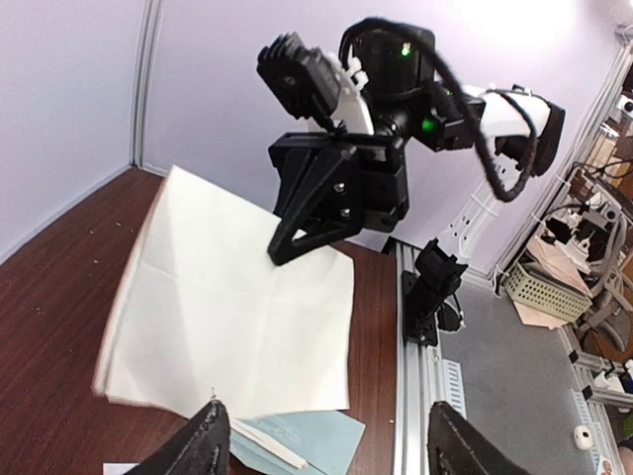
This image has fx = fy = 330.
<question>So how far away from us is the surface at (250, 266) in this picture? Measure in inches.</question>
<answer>7.4 inches</answer>
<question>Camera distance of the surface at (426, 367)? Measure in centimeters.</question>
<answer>52.8 centimeters</answer>
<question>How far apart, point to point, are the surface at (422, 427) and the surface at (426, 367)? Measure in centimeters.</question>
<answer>11.7 centimeters</answer>
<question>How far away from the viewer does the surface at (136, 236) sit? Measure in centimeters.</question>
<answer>56.5 centimeters</answer>
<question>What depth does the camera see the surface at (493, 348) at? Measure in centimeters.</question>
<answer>61.0 centimeters</answer>
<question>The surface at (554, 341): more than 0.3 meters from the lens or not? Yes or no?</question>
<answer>yes</answer>
